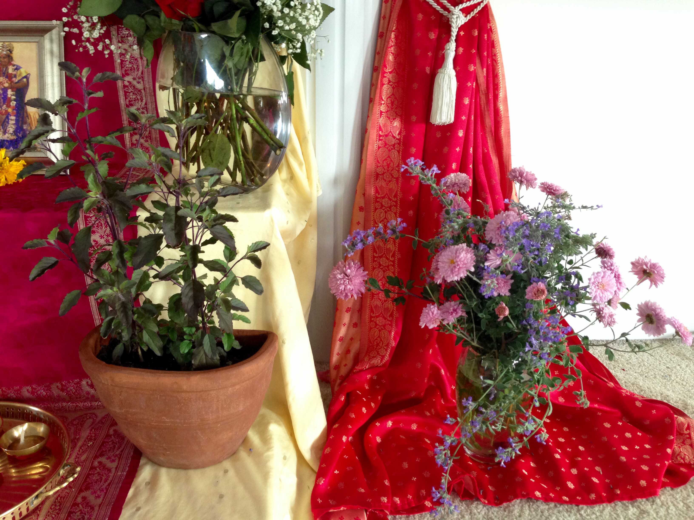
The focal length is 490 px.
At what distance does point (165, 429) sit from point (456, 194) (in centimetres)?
86

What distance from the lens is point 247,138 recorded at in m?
1.13

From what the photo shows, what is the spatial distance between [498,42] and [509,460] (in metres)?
1.11

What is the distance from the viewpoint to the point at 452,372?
1.55m

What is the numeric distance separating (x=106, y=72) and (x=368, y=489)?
40.2 inches

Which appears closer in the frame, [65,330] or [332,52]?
[65,330]

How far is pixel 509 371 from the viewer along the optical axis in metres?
1.07

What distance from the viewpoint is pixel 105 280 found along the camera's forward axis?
36.1 inches

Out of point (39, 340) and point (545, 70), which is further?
point (545, 70)

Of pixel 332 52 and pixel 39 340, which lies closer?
pixel 39 340

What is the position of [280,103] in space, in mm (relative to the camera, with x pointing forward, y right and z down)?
(1120, -152, -356)

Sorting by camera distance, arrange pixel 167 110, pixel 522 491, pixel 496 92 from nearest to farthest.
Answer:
pixel 167 110 < pixel 522 491 < pixel 496 92

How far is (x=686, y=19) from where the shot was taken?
5.03 feet

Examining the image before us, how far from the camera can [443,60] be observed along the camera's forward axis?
1.35 meters

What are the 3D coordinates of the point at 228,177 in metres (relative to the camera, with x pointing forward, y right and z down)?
(1.18, -0.28, -0.20)

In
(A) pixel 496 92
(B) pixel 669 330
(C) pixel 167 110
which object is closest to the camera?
(C) pixel 167 110

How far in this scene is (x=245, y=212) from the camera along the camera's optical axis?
109 cm

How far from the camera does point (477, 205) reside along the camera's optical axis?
1.48 m

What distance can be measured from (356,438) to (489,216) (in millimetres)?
667

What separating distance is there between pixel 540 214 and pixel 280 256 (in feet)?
1.86

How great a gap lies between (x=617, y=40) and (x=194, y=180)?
1345mm

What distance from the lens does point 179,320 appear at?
3.04 ft

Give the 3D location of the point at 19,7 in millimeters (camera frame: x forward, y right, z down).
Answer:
(1351, -896, -689)
